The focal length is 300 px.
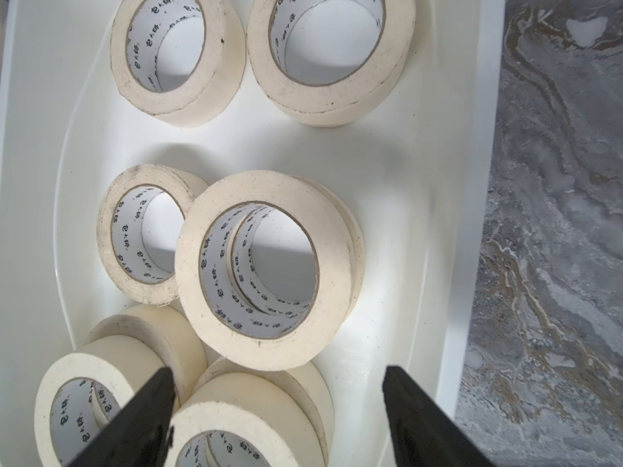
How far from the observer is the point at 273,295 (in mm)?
255

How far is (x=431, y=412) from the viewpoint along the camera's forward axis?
7.8 centimetres

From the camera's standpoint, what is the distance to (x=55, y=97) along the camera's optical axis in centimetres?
23.5

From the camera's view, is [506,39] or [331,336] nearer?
[331,336]

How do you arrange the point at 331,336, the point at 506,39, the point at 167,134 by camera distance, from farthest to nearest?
the point at 167,134
the point at 506,39
the point at 331,336

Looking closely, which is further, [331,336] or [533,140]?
[533,140]

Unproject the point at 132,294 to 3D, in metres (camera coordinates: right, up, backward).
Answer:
(-0.157, -0.049, -0.246)

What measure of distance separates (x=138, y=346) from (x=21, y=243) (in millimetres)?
130

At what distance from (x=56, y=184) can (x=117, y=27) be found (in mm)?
144

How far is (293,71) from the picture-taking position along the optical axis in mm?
245

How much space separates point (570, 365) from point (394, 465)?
138 mm

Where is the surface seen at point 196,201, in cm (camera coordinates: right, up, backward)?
(-7.7, 2.0, -18.9)

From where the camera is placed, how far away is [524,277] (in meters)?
0.225

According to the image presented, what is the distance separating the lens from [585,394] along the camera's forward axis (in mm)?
222

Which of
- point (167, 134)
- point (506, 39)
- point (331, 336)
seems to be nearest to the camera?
point (331, 336)

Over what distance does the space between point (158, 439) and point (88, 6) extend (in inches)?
13.26

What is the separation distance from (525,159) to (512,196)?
0.083 ft

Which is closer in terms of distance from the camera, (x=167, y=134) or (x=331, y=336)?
(x=331, y=336)

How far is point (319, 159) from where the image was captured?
244mm

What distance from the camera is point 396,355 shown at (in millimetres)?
241

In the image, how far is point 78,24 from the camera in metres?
0.239

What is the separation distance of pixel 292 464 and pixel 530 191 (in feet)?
0.753

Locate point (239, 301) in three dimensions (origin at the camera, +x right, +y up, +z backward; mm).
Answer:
(-55, -47, -220)
